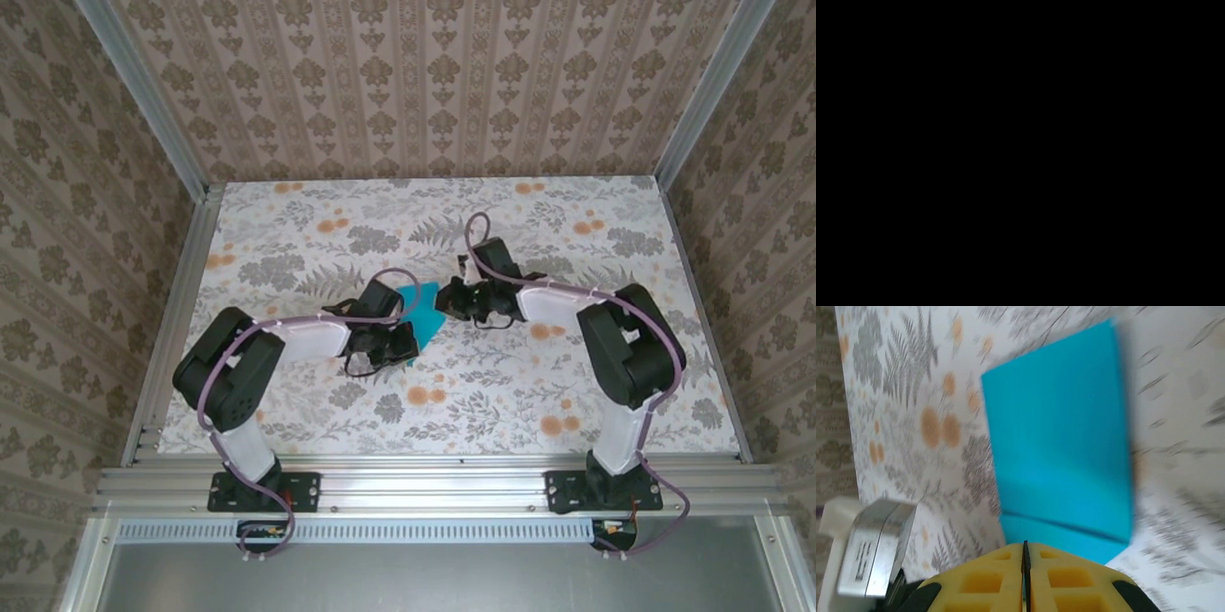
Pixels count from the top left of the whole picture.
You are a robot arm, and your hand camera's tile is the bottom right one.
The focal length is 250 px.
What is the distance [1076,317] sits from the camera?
0.398 feet

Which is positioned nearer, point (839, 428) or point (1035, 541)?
point (1035, 541)

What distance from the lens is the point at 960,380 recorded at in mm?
198

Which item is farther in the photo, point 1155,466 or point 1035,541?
point 1035,541

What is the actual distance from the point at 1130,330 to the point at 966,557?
0.714ft

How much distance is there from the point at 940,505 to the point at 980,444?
101 millimetres

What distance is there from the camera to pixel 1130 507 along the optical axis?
4.48 inches

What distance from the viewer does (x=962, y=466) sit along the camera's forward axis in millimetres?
214

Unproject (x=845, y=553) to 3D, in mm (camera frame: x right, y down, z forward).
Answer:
(-89, 48, 124)

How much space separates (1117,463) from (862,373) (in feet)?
1.401

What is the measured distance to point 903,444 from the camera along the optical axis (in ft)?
0.993

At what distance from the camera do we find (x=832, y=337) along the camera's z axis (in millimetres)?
532

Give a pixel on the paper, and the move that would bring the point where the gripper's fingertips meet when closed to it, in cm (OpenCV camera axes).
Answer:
[1065,427], offset (2.1, -5.2, 3.6)

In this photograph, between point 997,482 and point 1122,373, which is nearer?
point 1122,373

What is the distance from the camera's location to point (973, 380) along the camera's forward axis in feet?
0.612

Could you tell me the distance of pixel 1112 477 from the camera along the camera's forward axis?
0.116 metres

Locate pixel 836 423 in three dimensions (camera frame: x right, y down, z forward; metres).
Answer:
(-0.418, -0.079, 0.556)

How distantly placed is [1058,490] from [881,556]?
9.9 centimetres
